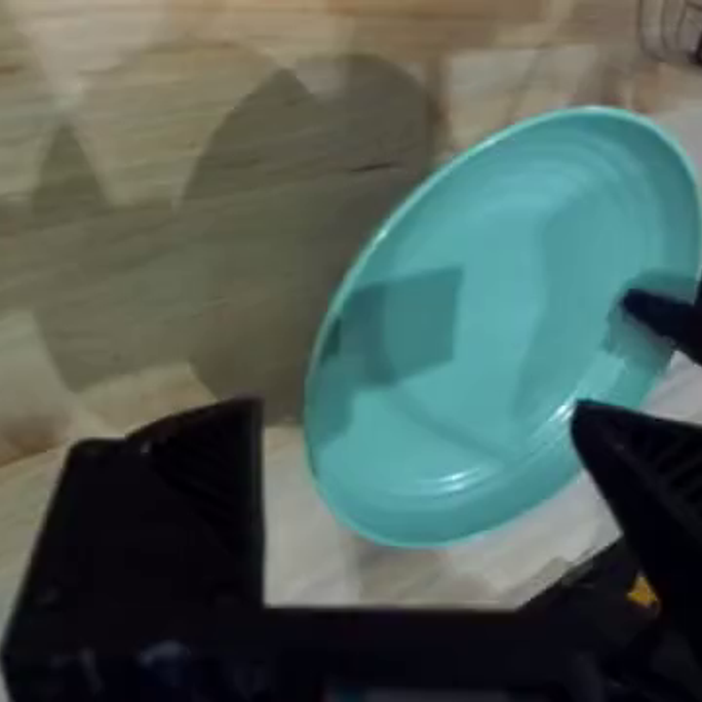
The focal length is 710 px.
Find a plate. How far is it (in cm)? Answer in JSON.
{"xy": [500, 332], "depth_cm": 28.7}
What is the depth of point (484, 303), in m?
0.277
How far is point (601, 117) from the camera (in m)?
0.223
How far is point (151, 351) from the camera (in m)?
0.308
